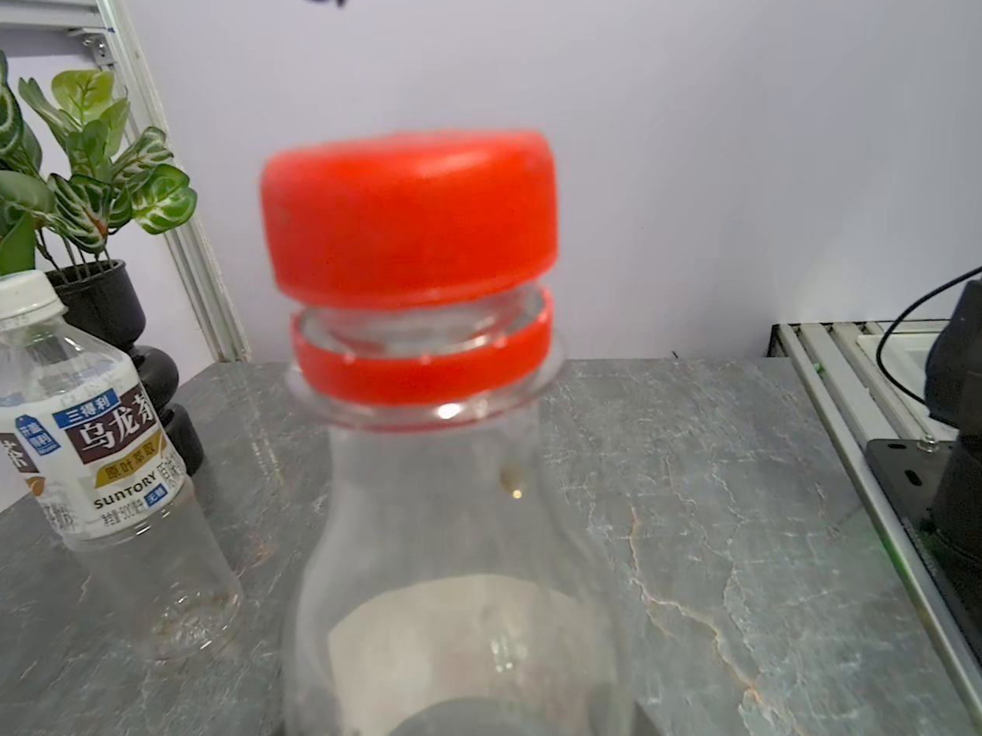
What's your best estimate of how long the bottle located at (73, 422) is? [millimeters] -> 213 millimeters
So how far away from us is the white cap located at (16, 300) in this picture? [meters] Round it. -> 0.22 meters
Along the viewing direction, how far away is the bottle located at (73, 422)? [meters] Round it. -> 0.23 meters
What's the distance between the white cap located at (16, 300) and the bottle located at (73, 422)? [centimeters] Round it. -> 5 centimeters
